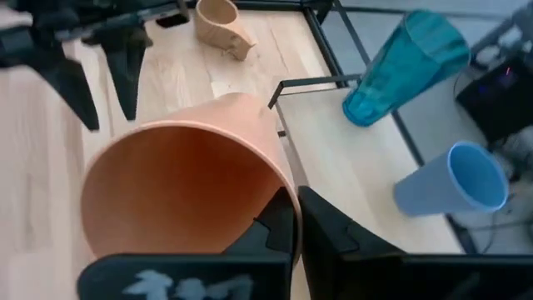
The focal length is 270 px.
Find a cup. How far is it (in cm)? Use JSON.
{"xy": [441, 180], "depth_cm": 30.4}
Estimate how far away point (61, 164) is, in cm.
41.3
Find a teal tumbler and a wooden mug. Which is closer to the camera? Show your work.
Teal tumbler: at (422, 55), depth ≈ 29.1 cm
Wooden mug: at (221, 32), depth ≈ 55.3 cm
Compare the depths: 29.1 < 55.3
Closer: teal tumbler
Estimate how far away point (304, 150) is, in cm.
37.6
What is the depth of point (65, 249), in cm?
37.2
